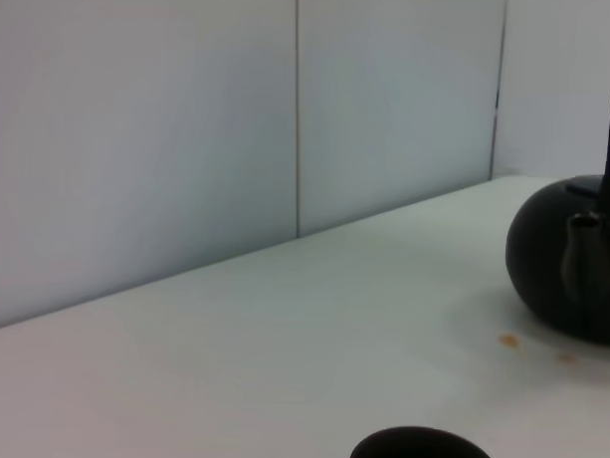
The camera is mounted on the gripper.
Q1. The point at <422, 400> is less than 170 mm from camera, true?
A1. no

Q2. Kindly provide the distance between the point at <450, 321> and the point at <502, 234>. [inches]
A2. 8.5 in

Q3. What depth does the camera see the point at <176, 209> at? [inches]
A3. 19.0 in

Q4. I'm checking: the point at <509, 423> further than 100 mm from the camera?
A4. yes

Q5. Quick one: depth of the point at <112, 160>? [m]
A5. 0.434 m

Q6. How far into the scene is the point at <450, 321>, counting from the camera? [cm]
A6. 39.7 cm

